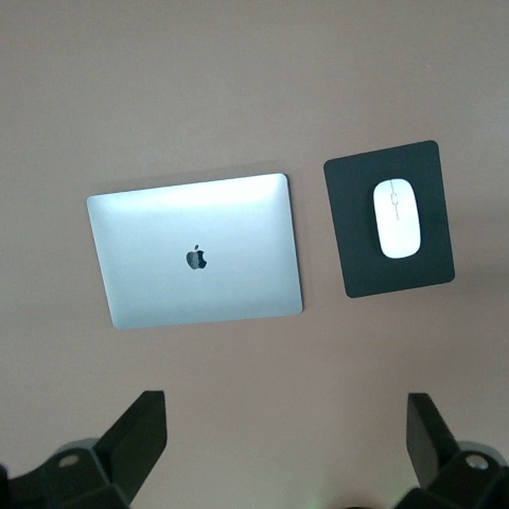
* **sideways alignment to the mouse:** 13.2 cm right
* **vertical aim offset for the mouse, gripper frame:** 6.6 cm up
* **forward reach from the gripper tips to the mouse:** 42.1 cm
